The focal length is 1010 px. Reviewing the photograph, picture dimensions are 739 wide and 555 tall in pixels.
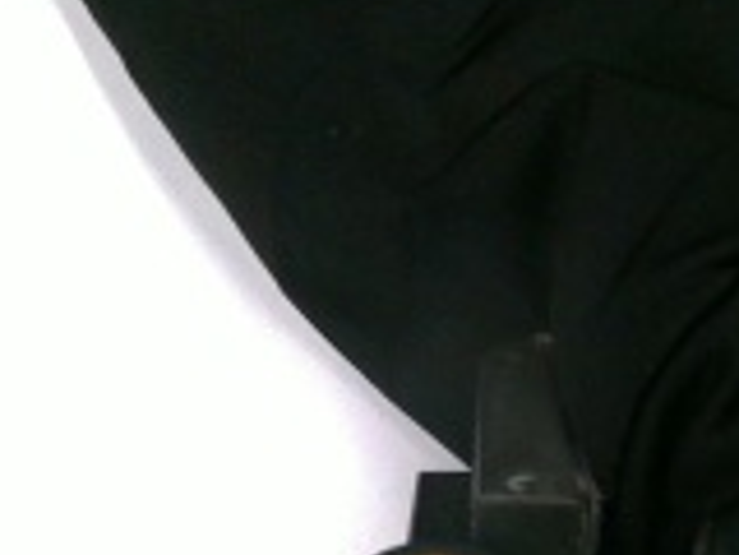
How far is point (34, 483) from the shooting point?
11.6 cm

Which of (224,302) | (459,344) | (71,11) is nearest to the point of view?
(459,344)

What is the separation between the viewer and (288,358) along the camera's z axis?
0.392 feet

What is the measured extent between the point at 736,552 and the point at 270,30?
0.229ft

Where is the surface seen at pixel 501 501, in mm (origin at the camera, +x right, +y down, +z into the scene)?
(10, 17, 74)

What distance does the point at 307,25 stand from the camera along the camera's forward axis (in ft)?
0.346

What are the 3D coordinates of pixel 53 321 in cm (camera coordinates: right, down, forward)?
(-3.7, 0.5, 12.6)

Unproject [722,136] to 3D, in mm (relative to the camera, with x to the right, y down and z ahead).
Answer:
(30, -12, 84)

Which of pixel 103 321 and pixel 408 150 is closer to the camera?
pixel 408 150

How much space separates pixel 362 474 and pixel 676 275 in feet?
0.140

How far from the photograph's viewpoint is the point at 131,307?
0.410 ft

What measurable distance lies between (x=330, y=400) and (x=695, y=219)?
4.9cm

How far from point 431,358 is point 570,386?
1.3cm

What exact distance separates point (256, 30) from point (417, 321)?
3.9cm

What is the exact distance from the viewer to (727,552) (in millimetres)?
69

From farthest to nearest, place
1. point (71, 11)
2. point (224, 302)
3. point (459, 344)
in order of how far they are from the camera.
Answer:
point (71, 11), point (224, 302), point (459, 344)

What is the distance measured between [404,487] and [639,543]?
32 millimetres

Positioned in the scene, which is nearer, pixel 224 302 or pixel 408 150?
pixel 408 150

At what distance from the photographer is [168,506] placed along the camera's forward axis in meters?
0.113

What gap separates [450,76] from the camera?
0.318 ft

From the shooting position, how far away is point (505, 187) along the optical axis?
0.298 feet

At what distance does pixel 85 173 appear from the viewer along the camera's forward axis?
0.135 metres

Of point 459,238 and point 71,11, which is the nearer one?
point 459,238
